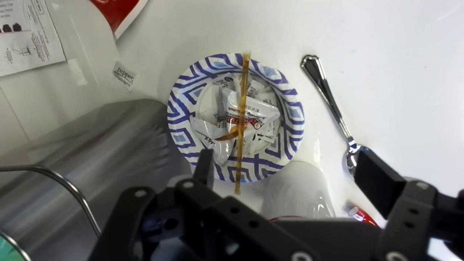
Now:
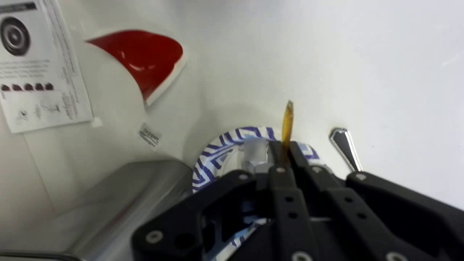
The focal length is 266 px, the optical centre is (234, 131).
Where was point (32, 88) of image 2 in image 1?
[0, 30]
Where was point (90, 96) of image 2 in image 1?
[59, 35]
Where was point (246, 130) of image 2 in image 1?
[215, 58]
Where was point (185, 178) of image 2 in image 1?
[159, 114]
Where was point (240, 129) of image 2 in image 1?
[210, 57]
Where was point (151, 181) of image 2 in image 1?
[125, 115]
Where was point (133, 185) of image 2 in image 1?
[107, 119]
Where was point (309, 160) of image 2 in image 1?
[278, 85]
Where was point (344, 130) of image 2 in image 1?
[315, 57]
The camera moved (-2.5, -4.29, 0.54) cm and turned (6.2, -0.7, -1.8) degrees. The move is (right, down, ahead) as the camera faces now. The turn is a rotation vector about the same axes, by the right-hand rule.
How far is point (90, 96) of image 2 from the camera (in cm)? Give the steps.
Same point in image 1: (59, 35)
Lens distortion: small
Without the rotation = (59, 35) rotated by (-6.2, 0.7, 1.8) degrees = (72, 62)
Shift in y = 62 - 96 = -34 px
Pixels from centre = 62 - 131 = -69 px
Depth = (focal length * move down - pixels from centre * move ahead) / shift = (266 * (-4.29) - (-69) * 0.54) / (-34) = (-1141.14 - (-37.26)) / (-34) = -1103.88 / (-34) = 32.5 cm
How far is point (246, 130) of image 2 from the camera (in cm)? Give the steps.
Same point in image 1: (215, 58)
Lens distortion: small
Without the rotation = (215, 58) rotated by (-6.2, 0.7, 1.8) degrees = (220, 88)
Shift in y = 88 - 130 = -42 px
Pixels from centre = 88 - 131 = -43 px
Depth = (focal length * move down - pixels from centre * move ahead) / shift = (266 * (-4.29) - (-43) * 0.54) / (-42) = (-1141.14 - (-23.22)) / (-42) = -1117.92 / (-42) = 26.6 cm
